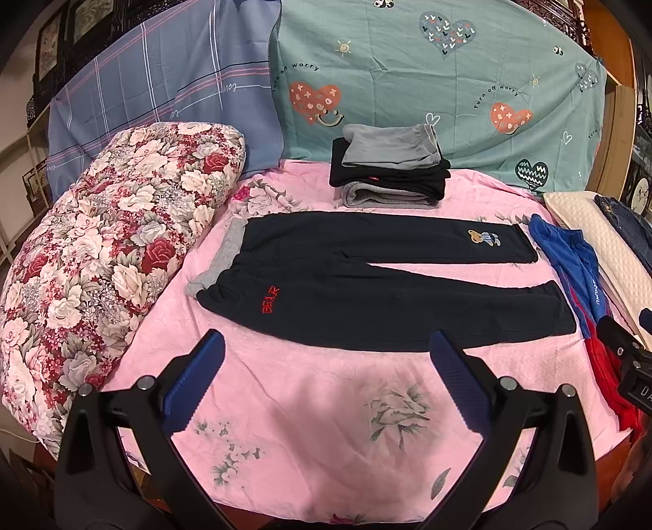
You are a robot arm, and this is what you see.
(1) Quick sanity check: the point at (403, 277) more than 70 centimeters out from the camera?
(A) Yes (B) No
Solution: (B) No
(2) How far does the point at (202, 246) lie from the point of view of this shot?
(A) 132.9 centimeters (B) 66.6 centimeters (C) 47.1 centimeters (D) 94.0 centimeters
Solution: (C) 47.1 centimeters
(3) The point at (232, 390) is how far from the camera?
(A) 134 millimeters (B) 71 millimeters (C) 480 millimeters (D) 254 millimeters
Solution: (D) 254 millimeters
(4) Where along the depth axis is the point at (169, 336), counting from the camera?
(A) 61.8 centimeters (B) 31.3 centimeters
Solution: (B) 31.3 centimeters
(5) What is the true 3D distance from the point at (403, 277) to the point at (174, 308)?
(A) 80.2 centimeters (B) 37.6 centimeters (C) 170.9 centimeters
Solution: (B) 37.6 centimeters
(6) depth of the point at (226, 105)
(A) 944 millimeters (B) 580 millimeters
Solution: (B) 580 millimeters
